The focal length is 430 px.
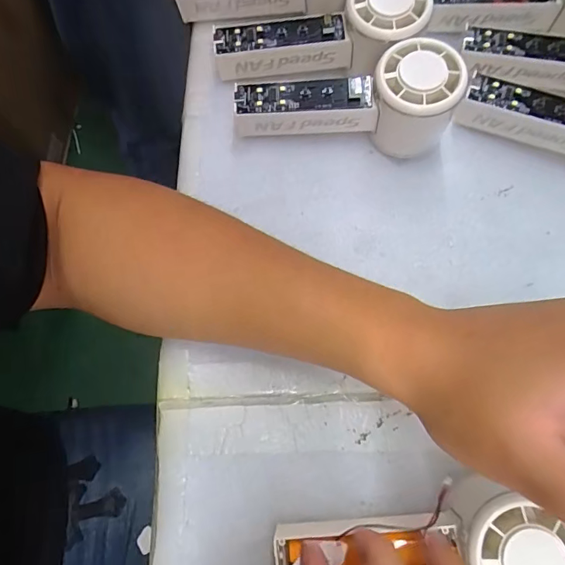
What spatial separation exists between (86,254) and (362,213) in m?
0.184

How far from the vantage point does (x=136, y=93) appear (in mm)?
640

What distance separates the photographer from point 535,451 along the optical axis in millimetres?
139

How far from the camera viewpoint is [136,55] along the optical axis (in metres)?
0.572

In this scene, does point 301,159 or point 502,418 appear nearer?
point 502,418

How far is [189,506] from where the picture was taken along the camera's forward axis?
0.832ft

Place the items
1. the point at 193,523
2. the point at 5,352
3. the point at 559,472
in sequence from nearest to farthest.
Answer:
the point at 559,472 → the point at 193,523 → the point at 5,352

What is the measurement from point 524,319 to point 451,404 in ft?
0.158

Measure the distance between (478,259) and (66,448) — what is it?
0.419m

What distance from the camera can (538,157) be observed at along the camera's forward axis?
332 millimetres

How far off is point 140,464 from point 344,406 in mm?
257

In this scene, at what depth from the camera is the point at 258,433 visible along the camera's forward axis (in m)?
0.266

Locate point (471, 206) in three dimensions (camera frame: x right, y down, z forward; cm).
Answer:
(14.0, -5.6, 31.9)

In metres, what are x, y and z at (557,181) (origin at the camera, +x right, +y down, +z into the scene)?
(0.208, -0.077, 0.327)

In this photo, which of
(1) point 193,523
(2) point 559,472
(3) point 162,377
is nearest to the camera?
(2) point 559,472

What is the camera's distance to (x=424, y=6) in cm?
29.0

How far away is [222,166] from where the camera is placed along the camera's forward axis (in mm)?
321

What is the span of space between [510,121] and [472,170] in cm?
4.1

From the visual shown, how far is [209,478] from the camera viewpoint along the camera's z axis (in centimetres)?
25.7

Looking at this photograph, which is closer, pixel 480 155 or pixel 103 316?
pixel 103 316

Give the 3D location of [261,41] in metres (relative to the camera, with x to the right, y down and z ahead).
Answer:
(-0.015, -0.172, 0.307)

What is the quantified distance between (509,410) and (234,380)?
16.8 centimetres

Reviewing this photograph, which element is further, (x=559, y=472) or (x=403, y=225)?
(x=403, y=225)
